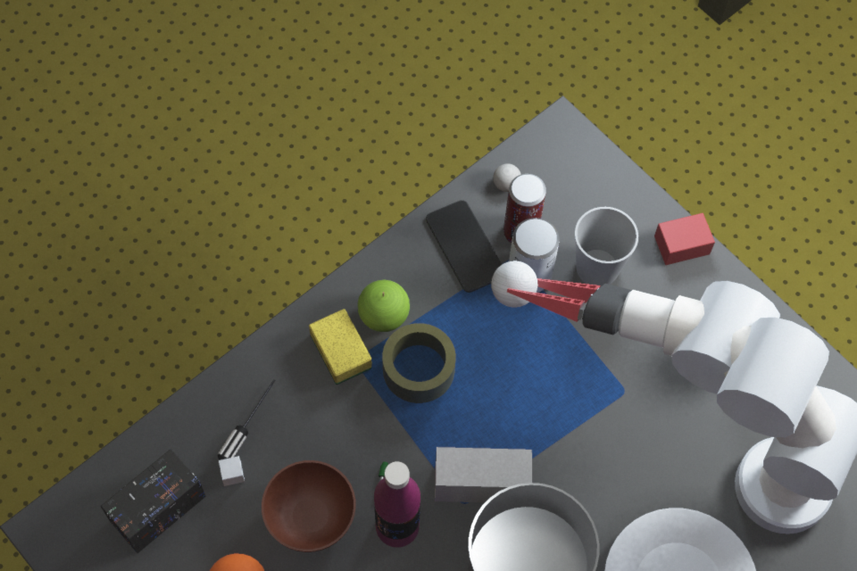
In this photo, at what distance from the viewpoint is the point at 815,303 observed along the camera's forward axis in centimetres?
309.4

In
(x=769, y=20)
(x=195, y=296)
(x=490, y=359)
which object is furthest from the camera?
(x=769, y=20)

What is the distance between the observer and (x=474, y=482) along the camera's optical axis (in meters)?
1.973

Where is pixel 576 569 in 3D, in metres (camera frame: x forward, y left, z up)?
(1.994, -0.200, -0.385)

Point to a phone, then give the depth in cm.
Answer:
[464, 244], 219.8 cm

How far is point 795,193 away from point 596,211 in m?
1.227

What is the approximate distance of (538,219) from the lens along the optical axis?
209.2 centimetres

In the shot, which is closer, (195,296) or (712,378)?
(712,378)

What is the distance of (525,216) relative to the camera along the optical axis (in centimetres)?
211.8

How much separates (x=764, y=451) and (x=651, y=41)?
1.549 meters

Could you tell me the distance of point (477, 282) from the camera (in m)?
2.172

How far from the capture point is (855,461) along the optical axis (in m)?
2.071

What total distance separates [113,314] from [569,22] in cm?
123.0

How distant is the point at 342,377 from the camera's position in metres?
2.092

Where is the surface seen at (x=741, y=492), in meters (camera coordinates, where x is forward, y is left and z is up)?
(2.018, -0.429, -0.284)

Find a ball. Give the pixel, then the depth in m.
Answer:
(513,280), 1.915 m

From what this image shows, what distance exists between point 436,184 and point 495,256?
103.0cm

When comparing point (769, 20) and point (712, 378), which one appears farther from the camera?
point (769, 20)

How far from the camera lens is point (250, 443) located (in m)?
2.068
